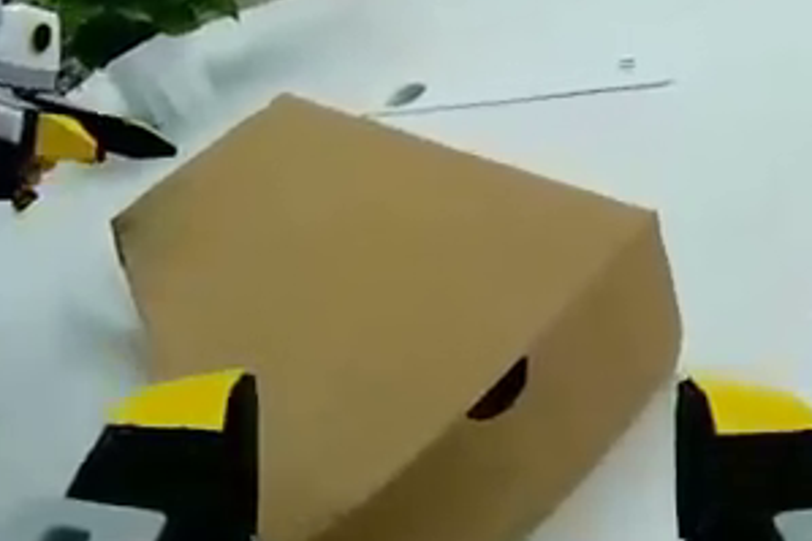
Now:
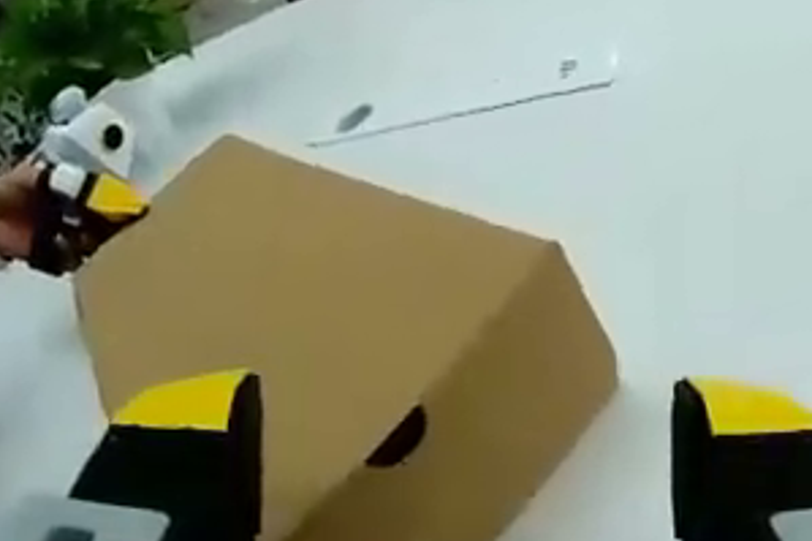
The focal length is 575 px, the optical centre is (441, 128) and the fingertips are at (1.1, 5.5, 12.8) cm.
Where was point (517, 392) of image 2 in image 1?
[602, 355]
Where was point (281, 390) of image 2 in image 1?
[342, 359]
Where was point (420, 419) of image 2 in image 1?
[523, 371]
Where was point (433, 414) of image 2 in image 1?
[532, 367]
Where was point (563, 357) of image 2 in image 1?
[643, 325]
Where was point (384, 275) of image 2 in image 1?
[477, 235]
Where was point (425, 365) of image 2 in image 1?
[523, 322]
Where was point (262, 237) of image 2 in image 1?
[338, 192]
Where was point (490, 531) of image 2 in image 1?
[560, 493]
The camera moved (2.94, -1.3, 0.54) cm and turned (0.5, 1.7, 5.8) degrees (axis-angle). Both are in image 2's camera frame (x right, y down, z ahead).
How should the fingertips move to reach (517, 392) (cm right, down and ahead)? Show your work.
Match in image 1: (602, 355)
Lens distortion: too large to triangulate
Depth ≈ 16.0 cm
Right of the camera ≈ 2.3 cm
Down from the camera ≈ 8.0 cm
Offset = (right, down, depth) - fingertips = (2.3, 8.0, 16.0) - (1.1, 5.5, 12.8) = (1.2, 2.5, 3.2) cm
If I closed now, would that point be between the fingertips? no
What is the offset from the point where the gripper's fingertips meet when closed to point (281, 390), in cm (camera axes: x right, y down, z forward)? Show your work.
Match in image 1: (342, 359)
Lens distortion: too large to triangulate
Depth ≈ 16.2 cm
Right of the camera ≈ -5.0 cm
Down from the camera ≈ 8.2 cm
Offset = (right, down, depth) - fingertips = (-5.0, 8.2, 16.2) - (1.1, 5.5, 12.8) = (-6.1, 2.7, 3.4) cm
If I closed now, would that point be between the fingertips? no
